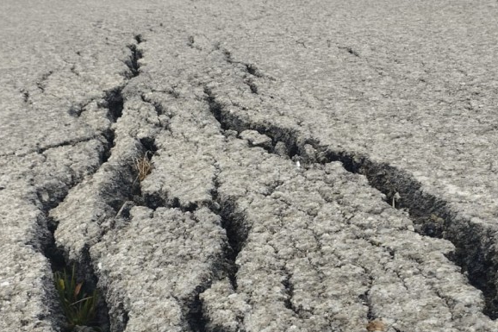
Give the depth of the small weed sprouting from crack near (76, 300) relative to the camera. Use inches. 32.3 in
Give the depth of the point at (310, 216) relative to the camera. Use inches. 33.9 in
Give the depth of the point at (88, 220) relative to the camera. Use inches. 35.3 in
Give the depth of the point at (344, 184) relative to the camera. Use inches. 36.3 in
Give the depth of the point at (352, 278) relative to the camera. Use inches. 30.1 in
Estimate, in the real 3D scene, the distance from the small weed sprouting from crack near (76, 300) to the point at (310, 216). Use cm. 23.9 cm
